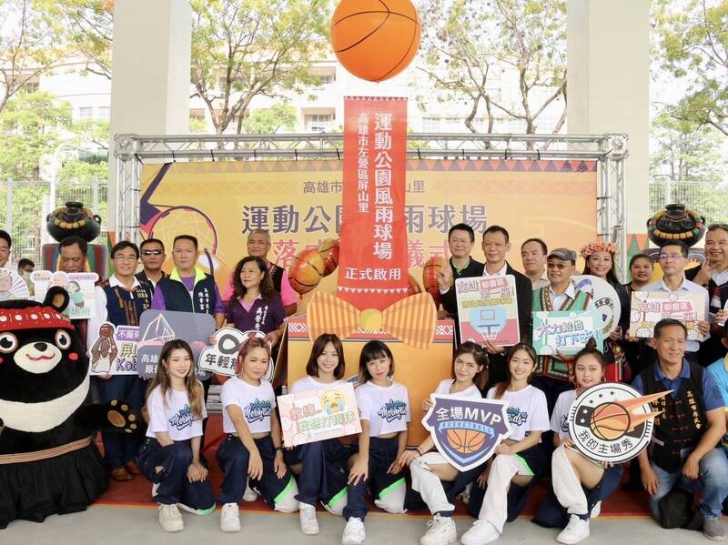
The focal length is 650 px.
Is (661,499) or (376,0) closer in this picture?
(661,499)

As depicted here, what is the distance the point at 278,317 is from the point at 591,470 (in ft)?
6.51

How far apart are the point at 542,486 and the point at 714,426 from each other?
104cm

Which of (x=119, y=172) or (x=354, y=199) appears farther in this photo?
(x=119, y=172)

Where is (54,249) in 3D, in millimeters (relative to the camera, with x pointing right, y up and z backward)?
(-3080, 226, -6484)

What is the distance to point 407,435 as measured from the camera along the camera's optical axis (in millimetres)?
3539

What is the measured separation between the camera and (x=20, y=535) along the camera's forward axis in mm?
3068

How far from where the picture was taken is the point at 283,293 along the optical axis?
4590 millimetres

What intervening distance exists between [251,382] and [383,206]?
132 centimetres

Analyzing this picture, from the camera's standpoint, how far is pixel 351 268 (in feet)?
13.0

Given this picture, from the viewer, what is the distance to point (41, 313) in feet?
11.4

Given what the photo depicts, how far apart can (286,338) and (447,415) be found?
112 centimetres

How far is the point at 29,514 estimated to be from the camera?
3.22 meters

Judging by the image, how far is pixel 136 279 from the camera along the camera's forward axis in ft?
13.6

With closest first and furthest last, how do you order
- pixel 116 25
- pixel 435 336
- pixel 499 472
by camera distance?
pixel 499 472
pixel 435 336
pixel 116 25

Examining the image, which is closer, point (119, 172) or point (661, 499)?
point (661, 499)

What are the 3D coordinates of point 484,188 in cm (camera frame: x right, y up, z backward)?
(126, 88, -684)

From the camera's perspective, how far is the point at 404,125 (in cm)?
401

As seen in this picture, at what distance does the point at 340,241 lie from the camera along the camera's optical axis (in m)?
4.03

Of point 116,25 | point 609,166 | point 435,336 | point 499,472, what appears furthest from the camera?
point 116,25

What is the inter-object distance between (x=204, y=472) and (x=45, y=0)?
13505mm

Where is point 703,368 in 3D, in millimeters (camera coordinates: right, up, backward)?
(1745, -495, -3350)

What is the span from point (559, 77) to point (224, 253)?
960 centimetres
